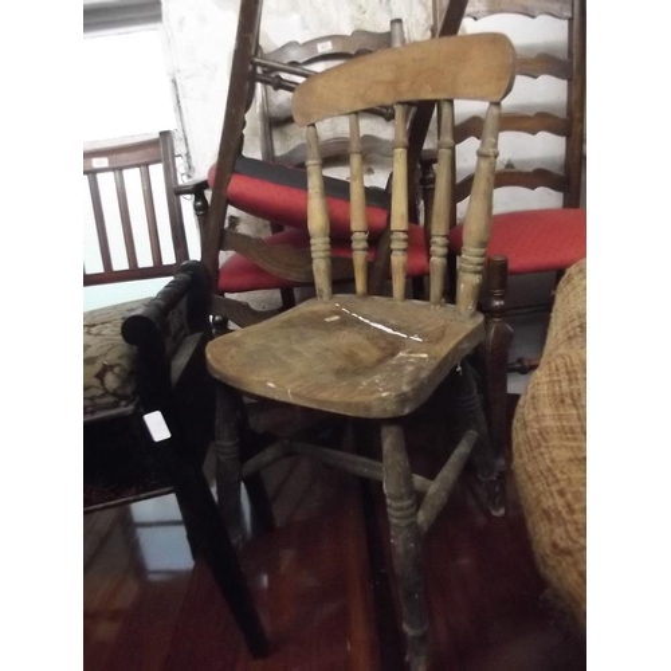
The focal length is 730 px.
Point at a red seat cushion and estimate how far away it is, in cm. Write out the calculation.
Position in the image: (301, 240)
Opposite edges: (220, 273), (424, 246)
Size in the image = sqrt((424 - 220)^2 + (273 - 246)^2) = 206 px
True size: about 43.3 cm
Distance = focal length * true size / size in the image = 730 * 43.3 / 206 = 153.4 cm
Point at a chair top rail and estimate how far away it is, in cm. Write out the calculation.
Position in the image: (411, 77)
Opposite edges: (293, 101), (513, 58)
Size in the image = sqrt((513 - 293)^2 + (101 - 58)^2) = 224 px
True size: about 37.1 cm
Distance = focal length * true size / size in the image = 730 * 37.1 / 224 = 120.9 cm
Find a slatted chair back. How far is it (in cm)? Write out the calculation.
Position in the image: (397, 90)
Opposite edges: (395, 297), (430, 42)
Size in the image = sqrt((430 - 395)^2 + (297 - 42)^2) = 257 px
True size: about 42.5 cm
Distance = focal length * true size / size in the image = 730 * 42.5 / 257 = 120.7 cm
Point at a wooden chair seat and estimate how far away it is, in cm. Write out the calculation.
Position in the image: (349, 354)
Opposite edges: (210, 365), (483, 336)
Size in the image = sqrt((483 - 210)^2 + (365 - 336)^2) = 275 px
True size: about 41.9 cm
Distance = focal length * true size / size in the image = 730 * 41.9 / 275 = 111.2 cm
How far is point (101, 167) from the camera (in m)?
1.884
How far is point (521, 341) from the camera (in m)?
2.110
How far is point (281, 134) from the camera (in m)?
1.917
